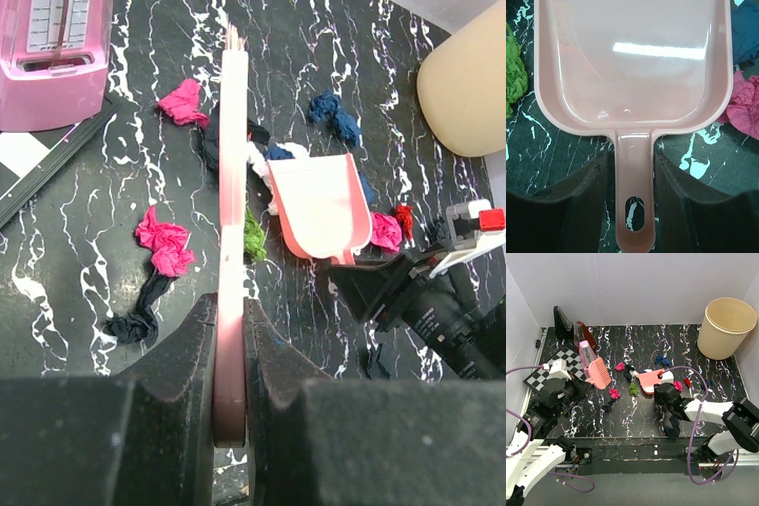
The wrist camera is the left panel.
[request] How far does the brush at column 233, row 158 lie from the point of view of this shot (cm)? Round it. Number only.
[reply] 15
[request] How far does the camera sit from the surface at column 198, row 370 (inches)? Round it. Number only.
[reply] 3
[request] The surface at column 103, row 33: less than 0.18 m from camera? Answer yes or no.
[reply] no
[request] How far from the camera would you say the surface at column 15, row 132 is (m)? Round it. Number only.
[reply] 0.34
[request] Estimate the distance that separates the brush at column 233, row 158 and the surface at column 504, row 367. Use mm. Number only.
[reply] 322
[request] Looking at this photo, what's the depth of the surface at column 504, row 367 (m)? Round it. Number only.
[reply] 0.35
